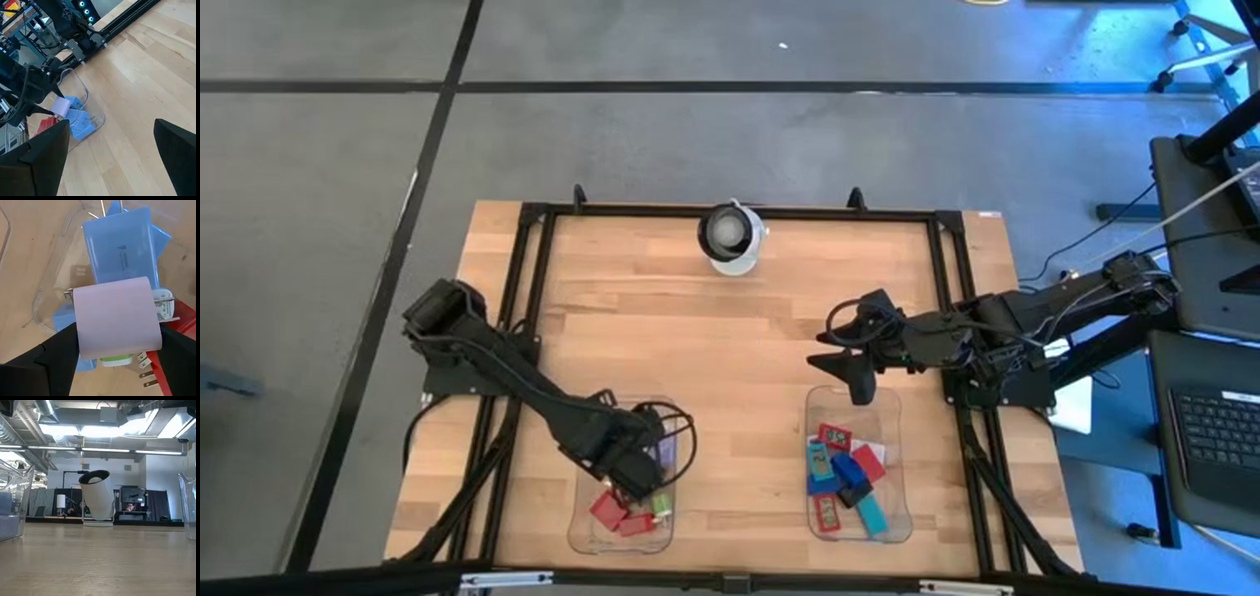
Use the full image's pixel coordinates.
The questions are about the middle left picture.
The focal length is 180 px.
(1) For this image, determine the depth of the white plug at (163, 306). (in centimetres)
Solution: 14.3 cm
(2) Is point (68, 363) out past 4 cm from the camera? Yes or no?
Solution: yes
(3) Could you estimate how far the pale blue block at (119, 246) is from the camera? (in centimetres)
Solution: 11.9 cm
(4) Find the distance between the pink block at (116, 317) and the camera. (in centimetres)
Solution: 9.5 cm
(5) how far the pink block at (116, 317) from point (130, 306)
(in centimetres)
Solution: 0.9 cm
(6) need distance the pale blue block at (119, 246) to point (114, 308)
(in centimetres)
Solution: 4.7 cm
